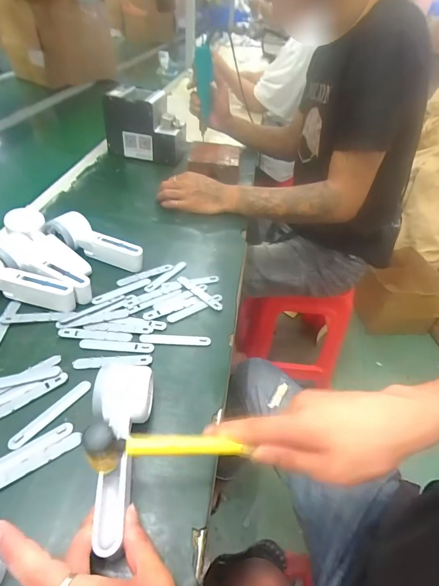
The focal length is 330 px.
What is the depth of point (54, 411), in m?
0.362
